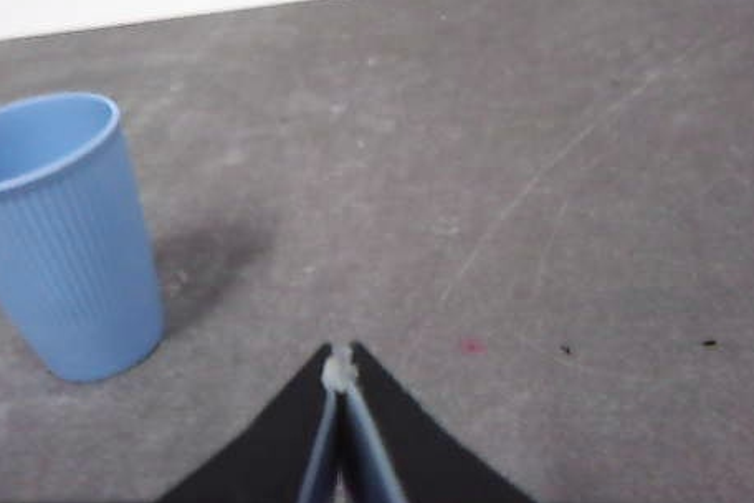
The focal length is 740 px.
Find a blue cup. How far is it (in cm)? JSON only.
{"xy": [28, 186], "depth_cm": 26.0}
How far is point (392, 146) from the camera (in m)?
0.46
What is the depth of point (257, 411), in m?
0.30
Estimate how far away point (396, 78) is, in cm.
55.2
